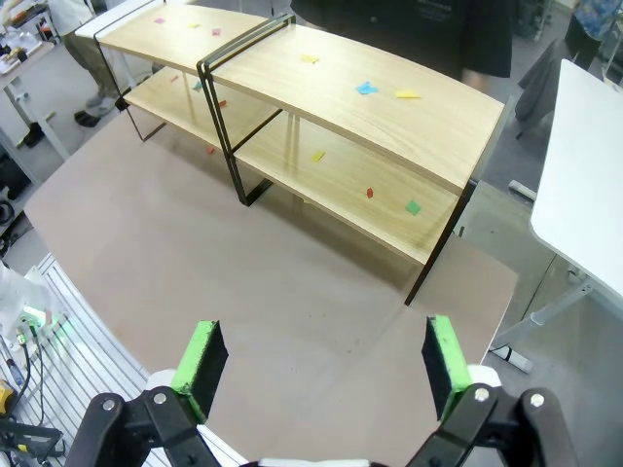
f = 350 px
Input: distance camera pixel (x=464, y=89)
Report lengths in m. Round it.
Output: Estimated at 0.43 m.
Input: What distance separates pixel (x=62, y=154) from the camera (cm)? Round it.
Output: 175 cm.
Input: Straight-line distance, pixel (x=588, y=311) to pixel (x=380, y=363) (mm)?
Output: About 1577 mm apart.
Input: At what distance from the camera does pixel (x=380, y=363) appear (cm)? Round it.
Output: That's 59 cm.
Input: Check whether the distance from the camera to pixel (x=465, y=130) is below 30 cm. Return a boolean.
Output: False
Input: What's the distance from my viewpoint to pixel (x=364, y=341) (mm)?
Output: It's 608 mm away.
